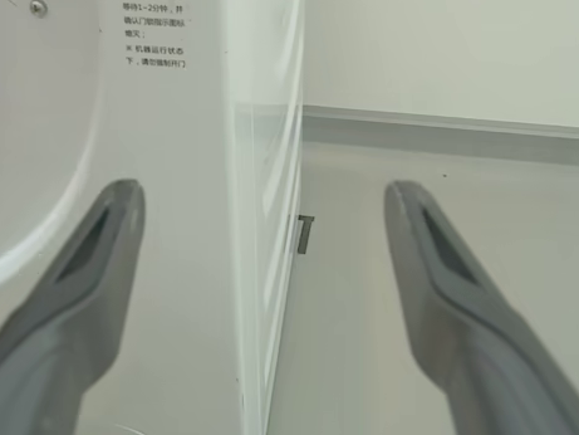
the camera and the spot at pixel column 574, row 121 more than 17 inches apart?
Yep.
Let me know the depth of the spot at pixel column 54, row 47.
~11.1 inches.
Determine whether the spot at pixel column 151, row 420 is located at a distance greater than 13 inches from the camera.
Yep.
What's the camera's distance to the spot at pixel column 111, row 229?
~3.5 inches.
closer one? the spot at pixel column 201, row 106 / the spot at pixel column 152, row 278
The spot at pixel column 201, row 106.
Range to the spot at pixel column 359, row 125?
~41.2 inches.
